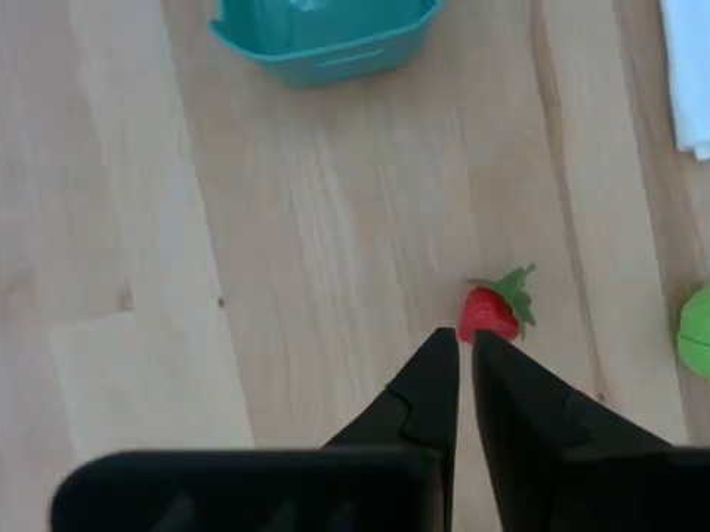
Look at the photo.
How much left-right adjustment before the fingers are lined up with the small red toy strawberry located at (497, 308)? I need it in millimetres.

25 millimetres right

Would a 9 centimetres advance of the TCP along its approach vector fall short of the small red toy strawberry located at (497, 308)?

Yep

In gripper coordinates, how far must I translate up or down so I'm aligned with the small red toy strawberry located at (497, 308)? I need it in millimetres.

39 millimetres down

